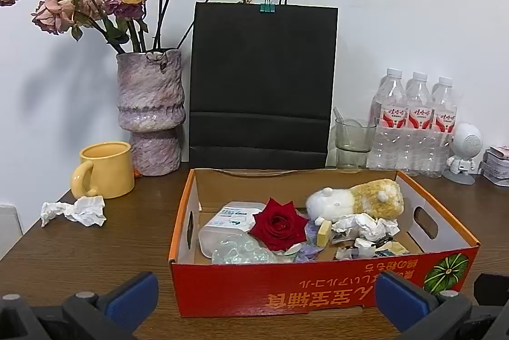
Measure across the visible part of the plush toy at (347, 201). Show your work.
Physical size ≈ 13.2 cm
Opposite edges: (306, 204), (402, 198)
Size in pixels = √((402 - 306)² + (204 - 198)²) = 96 px
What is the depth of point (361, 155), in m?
0.680
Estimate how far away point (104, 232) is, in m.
0.450
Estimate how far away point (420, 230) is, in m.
0.447
